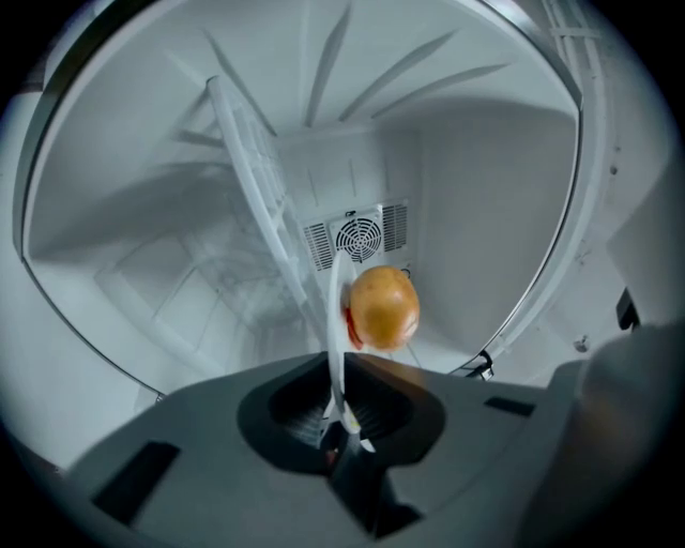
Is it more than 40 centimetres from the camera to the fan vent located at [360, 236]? Nope
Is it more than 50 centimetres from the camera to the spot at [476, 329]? Nope
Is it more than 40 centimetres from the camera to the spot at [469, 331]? Nope
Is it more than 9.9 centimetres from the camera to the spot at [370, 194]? Yep
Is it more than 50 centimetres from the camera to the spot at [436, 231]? Nope
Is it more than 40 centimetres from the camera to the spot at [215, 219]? Nope
